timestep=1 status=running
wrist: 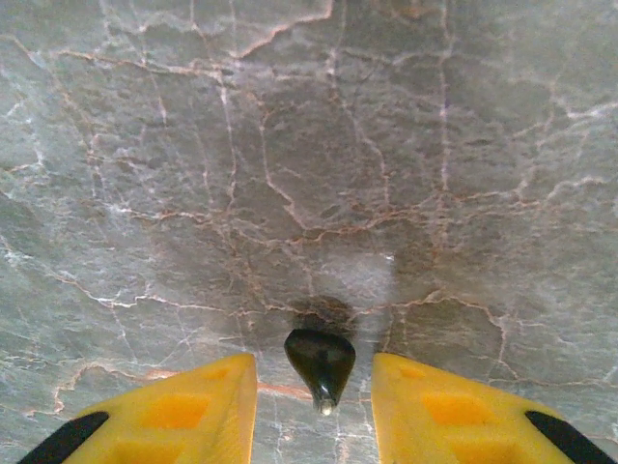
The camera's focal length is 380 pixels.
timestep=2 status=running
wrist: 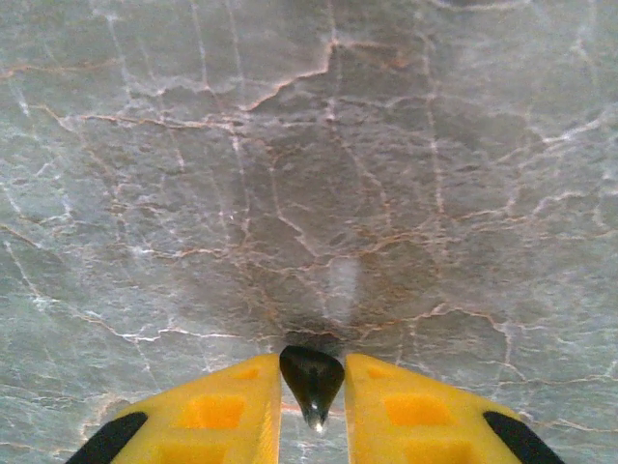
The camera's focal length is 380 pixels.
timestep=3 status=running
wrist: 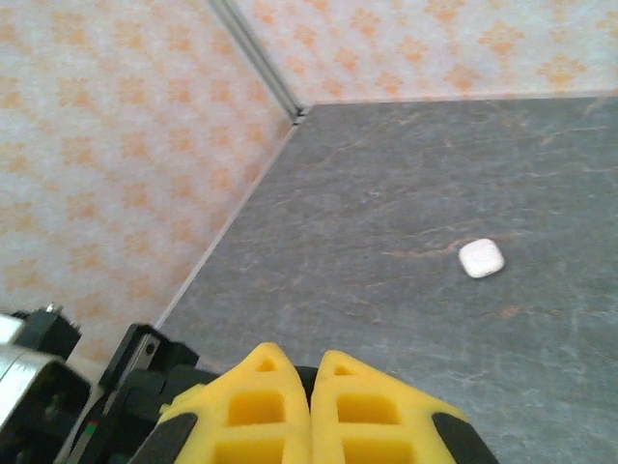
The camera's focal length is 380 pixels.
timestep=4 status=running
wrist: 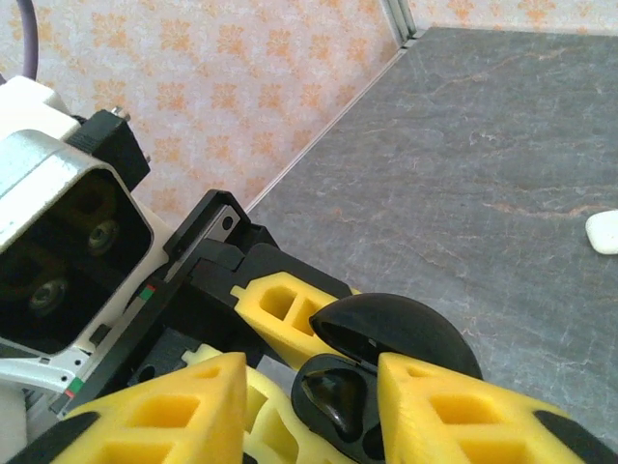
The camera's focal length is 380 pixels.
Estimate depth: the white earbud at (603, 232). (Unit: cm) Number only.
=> 37.2
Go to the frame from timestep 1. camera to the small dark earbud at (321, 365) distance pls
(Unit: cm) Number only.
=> 8.5
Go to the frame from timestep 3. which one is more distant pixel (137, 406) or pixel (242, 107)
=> pixel (242, 107)
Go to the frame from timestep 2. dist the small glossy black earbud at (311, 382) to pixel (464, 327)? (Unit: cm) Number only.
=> 3.8
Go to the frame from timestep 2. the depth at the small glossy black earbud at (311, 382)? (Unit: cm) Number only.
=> 8.8
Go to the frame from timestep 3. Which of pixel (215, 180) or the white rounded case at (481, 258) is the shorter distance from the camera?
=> white rounded case at (481, 258)
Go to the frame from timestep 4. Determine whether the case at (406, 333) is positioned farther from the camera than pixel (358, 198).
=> nope
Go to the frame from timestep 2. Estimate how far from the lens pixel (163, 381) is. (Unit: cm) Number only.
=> 11.3
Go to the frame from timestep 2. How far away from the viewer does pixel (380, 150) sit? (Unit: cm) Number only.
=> 6.8
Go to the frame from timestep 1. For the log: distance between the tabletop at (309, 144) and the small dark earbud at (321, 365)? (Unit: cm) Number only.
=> 4.9
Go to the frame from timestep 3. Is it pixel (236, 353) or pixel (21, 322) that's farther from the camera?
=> pixel (236, 353)
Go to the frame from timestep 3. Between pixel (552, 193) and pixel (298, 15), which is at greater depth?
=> pixel (298, 15)
